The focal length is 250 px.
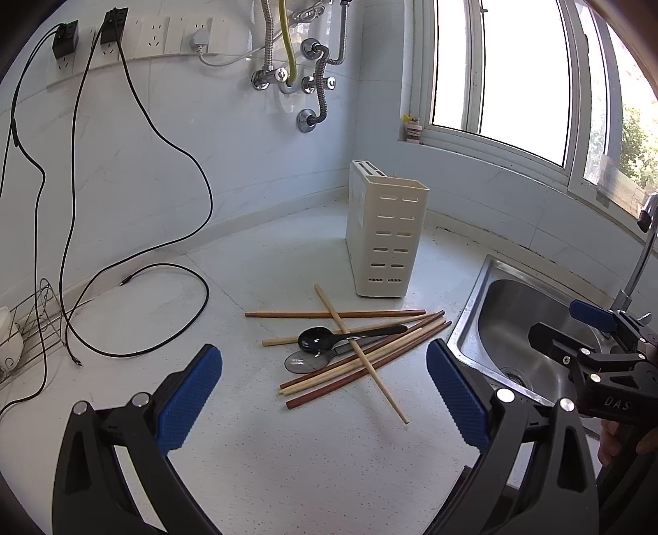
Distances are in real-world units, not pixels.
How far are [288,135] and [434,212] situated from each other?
438mm

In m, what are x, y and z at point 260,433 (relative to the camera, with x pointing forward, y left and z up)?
(0.195, 0.060, -0.144)

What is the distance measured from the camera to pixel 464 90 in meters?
0.507

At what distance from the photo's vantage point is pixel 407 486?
0.153 meters

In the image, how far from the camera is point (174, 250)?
1.445ft

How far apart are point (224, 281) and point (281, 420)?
9.86 inches

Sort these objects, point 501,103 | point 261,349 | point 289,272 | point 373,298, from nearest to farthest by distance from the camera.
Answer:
point 261,349 < point 373,298 < point 289,272 < point 501,103

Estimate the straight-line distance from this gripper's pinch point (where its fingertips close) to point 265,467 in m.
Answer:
0.144

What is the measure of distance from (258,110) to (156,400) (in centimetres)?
55.8

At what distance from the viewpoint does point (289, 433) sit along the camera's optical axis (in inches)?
7.83

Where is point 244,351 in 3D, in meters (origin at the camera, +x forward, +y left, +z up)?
(0.276, 0.095, -0.087)

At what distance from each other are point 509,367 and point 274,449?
0.537m

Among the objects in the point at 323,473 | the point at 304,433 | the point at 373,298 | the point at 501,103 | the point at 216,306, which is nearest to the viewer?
the point at 323,473

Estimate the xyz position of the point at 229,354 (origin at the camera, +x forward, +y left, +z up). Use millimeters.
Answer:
(271, 112, -91)

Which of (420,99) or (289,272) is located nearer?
(289,272)

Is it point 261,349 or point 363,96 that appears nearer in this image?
point 261,349

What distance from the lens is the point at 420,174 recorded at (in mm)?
635

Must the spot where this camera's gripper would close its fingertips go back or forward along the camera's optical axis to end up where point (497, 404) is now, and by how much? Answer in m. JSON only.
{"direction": "back", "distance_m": 0.072}

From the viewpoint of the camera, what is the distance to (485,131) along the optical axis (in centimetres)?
54.7

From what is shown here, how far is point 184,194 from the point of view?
415mm

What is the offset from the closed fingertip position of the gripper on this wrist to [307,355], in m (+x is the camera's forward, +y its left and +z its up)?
(0.138, 0.020, -0.051)

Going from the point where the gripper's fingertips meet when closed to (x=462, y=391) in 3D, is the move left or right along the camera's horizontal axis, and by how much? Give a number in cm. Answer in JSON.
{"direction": "right", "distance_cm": 4.8}

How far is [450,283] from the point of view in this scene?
0.415m

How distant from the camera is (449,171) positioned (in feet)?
1.888

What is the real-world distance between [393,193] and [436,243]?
0.323 metres

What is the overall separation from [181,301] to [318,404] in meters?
0.256

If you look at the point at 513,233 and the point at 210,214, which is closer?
the point at 210,214
